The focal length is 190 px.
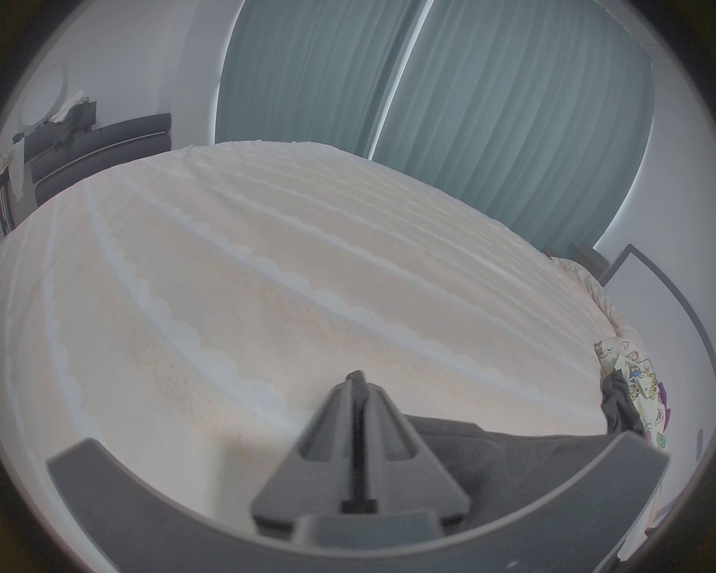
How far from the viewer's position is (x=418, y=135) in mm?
990

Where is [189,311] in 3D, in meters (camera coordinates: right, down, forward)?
(-0.102, 0.015, 0.096)

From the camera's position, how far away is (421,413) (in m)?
0.10

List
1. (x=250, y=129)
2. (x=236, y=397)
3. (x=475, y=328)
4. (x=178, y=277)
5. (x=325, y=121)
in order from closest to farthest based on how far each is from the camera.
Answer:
(x=236, y=397), (x=178, y=277), (x=475, y=328), (x=325, y=121), (x=250, y=129)

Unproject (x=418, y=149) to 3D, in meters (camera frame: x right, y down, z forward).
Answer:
(0.390, -0.867, 1.038)

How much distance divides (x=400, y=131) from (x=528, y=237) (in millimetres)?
1153

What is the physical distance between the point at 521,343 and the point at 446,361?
0.13 metres

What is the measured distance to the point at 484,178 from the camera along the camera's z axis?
99.9cm

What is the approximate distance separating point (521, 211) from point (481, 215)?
598 mm

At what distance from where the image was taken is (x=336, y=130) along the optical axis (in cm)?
110.7

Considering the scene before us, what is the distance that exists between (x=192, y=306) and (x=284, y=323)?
61 millimetres

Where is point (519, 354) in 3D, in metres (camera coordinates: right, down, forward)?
(0.168, 0.070, 0.157)

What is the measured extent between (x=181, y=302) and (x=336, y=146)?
1.47m

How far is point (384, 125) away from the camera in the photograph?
101.1cm

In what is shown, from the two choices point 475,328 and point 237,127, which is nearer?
point 475,328

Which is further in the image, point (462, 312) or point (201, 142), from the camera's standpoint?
point (201, 142)

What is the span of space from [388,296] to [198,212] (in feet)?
0.72

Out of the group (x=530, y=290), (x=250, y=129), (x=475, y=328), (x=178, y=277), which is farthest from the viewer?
(x=250, y=129)

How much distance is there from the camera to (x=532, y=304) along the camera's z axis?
259mm

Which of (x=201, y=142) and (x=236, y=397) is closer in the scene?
(x=236, y=397)

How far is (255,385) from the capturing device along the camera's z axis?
0.273 ft

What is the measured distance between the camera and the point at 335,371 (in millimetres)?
102

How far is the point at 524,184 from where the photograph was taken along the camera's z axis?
91.5 cm
